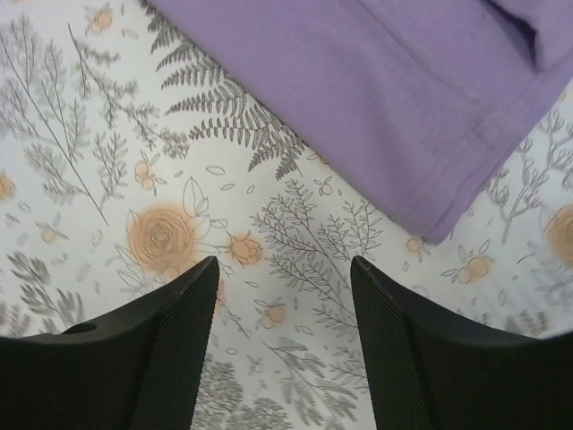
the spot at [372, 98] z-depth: 0.225 m
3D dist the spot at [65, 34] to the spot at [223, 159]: 0.139 m
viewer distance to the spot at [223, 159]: 0.229 m
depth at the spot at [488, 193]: 0.220 m
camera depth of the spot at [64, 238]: 0.232 m
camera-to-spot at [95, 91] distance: 0.233 m
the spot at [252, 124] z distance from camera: 0.228 m
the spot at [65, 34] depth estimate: 0.235 m
